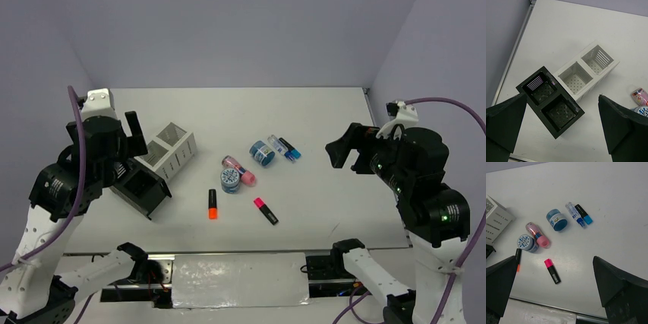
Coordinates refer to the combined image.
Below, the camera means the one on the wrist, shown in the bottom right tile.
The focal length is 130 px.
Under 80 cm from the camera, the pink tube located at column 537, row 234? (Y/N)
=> Y
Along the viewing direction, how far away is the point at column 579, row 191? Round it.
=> Roughly 60 cm from the viewpoint.
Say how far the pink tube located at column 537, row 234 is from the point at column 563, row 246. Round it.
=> That's roughly 12 cm.
